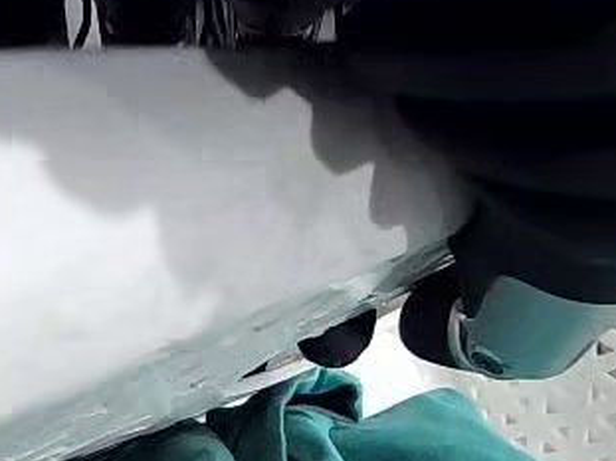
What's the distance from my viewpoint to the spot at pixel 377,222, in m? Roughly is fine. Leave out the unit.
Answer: 0.06
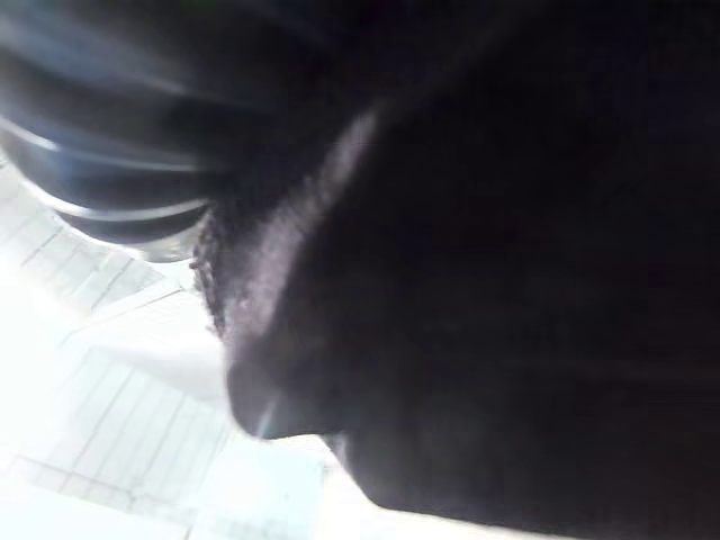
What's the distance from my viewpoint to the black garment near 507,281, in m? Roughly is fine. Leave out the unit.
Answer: 0.05
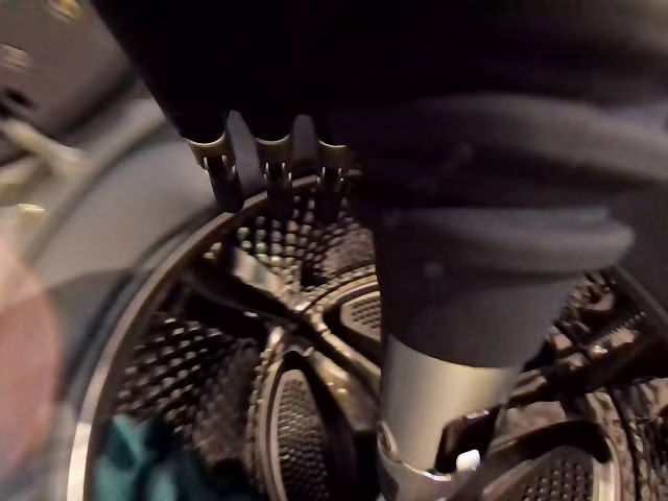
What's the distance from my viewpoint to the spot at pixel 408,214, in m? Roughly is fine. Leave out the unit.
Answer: 0.07
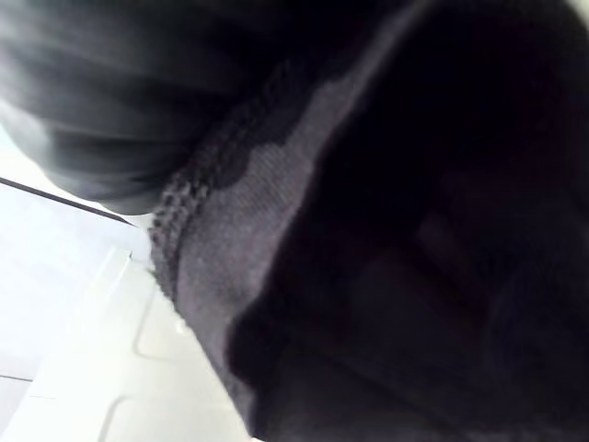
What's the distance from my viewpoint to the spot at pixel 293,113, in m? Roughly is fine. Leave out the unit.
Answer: 0.05
